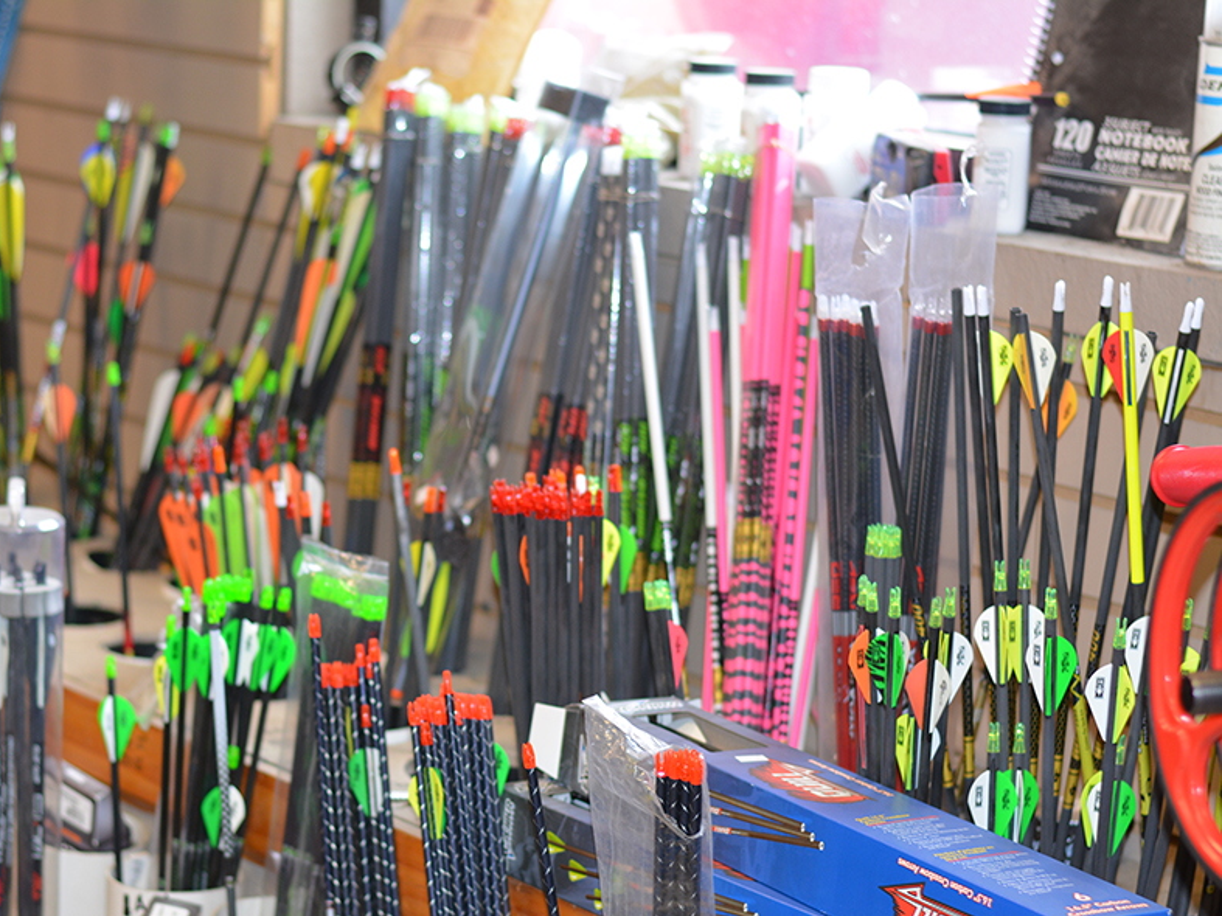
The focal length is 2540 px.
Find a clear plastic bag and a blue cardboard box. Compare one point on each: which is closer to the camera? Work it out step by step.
Clear plastic bag: pixel (854, 410), depth: about 205.8 cm
Blue cardboard box: pixel (946, 888), depth: about 177.8 cm
Comparison: 177.8 < 205.8
Closer to the camera: blue cardboard box
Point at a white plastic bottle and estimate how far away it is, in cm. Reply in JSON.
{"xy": [1005, 159], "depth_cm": 216.1}
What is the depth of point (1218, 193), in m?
2.00
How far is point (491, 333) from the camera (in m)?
2.43
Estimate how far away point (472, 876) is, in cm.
191.0
